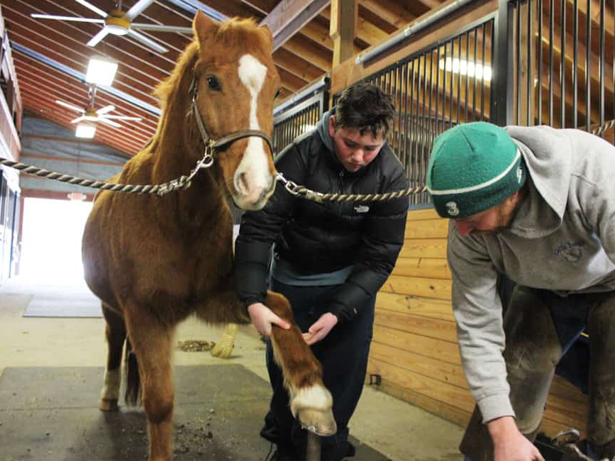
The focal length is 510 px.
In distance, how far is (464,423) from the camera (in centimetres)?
273

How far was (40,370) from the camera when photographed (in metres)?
3.44

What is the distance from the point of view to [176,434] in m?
2.39

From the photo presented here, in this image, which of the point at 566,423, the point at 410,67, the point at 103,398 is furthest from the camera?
the point at 410,67

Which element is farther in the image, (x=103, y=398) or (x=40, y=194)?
(x=40, y=194)

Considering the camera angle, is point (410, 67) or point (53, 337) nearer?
point (410, 67)

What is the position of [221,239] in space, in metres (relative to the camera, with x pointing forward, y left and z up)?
(1.89, 0.32, -0.03)

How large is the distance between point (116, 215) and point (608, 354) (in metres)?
1.78

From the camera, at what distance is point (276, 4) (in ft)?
19.7

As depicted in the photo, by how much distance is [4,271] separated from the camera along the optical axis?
1177cm

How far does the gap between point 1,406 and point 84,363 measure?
1378 mm

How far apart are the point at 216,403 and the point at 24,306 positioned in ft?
19.1

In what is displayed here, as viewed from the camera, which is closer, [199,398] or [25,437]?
[25,437]

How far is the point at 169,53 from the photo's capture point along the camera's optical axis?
8070 mm

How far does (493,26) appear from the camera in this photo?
8.72ft

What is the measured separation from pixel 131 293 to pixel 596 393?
61.2 inches

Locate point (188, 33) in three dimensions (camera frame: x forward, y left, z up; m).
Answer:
(6.67, 1.56, 2.57)

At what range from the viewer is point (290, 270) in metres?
1.96

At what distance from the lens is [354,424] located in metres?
2.80

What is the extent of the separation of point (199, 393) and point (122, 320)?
650 mm

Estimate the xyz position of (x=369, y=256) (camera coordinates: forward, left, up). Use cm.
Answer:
(184, -23, -9)

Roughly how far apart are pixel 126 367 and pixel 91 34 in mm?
8173

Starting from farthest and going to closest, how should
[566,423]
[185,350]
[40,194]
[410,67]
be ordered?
[40,194] → [185,350] → [410,67] → [566,423]
